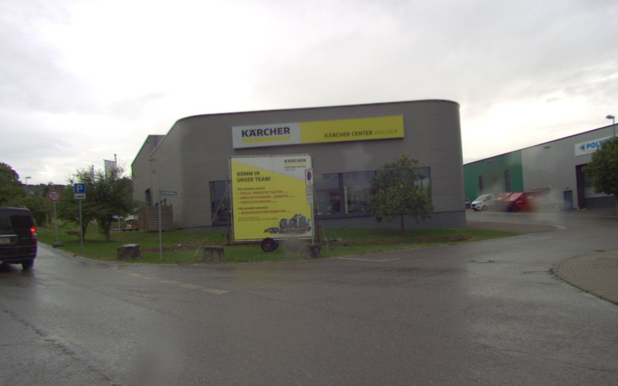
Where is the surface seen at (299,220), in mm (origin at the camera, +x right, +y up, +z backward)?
(-392, -1194, -19050)

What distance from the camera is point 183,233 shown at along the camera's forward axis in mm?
30359

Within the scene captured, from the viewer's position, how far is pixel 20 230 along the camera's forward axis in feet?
41.0

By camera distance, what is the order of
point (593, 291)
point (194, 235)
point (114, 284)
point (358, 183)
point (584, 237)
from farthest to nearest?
point (358, 183)
point (194, 235)
point (584, 237)
point (114, 284)
point (593, 291)

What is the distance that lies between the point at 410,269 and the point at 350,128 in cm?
1907

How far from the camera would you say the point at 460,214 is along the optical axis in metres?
30.2

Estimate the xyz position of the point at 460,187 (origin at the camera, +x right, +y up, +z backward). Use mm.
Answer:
(10916, 380, -30505)

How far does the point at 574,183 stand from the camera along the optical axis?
45.6 m

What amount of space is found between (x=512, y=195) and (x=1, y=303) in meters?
50.5

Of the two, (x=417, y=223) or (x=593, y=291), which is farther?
(x=417, y=223)

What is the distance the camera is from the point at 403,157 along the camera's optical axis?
29995 millimetres

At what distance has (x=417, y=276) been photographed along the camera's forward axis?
34.6 feet

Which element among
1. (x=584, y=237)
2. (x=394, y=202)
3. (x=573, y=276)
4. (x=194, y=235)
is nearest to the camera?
(x=573, y=276)

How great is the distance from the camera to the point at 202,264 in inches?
595

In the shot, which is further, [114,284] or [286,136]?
[286,136]

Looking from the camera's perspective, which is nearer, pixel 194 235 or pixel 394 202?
pixel 394 202

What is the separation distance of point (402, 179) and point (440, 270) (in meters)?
14.4

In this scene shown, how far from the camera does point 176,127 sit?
32.8 metres

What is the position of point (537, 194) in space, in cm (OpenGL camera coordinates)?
(2591, -18, -4737)

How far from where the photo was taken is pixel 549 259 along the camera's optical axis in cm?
1330

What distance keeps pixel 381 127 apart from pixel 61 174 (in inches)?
768

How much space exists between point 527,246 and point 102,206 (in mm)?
22094

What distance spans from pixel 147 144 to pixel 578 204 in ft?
154
